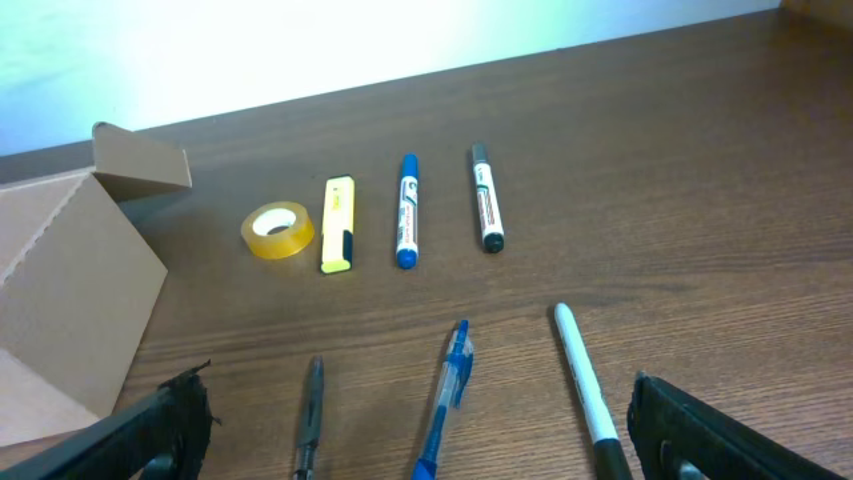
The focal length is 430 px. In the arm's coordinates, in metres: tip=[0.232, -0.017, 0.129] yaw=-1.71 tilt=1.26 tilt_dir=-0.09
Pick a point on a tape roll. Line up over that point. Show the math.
Tape roll: at (273, 244)
Going straight down, the gripper lands: below the image
Gap right in the image ≈ -0.141 m
Gap up in the image ≈ 0.204 m
Image right, in the arm's axes = (cos(yaw), sin(yaw)) = (cos(-1.71), sin(-1.71)) = (-0.139, -0.990)
Image up, in the arm's axes = (-sin(yaw), cos(yaw)) = (0.990, -0.139)
Move = gap right × image right + gap up × image up = -0.141 × (-0.139, -0.990) + 0.204 × (0.990, -0.139) = (0.222, 0.111) m
New position = tip + move = (0.232, -0.017) + (0.222, 0.111) = (0.454, 0.094) m
Distance to move = √(0.222² + 0.111²) = 0.248 m
Lined up already (within 0.02 m)? 0.248 ≥ 0.02, so no
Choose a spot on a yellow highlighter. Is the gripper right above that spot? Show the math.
Yellow highlighter: at (339, 208)
Going straight down, the gripper lands: below the image
Gap right in the image ≈ -0.091 m
Gap up in the image ≈ 0.242 m
Image right, in the arm's axes = (cos(yaw), sin(yaw)) = (cos(-1.71), sin(-1.71)) = (-0.139, -0.990)
Image up, in the arm's axes = (-sin(yaw), cos(yaw)) = (0.990, -0.139)
Move = gap right × image right + gap up × image up = -0.091 × (-0.139, -0.990) + 0.242 × (0.990, -0.139) = (0.252, 0.056) m
New position = tip + move = (0.232, -0.017) + (0.252, 0.056) = (0.484, 0.039) m
Distance to move = √(0.252² + 0.056²) = 0.258 m
Lined up (within 0.02 m)? 0.258 ≥ 0.02, so no
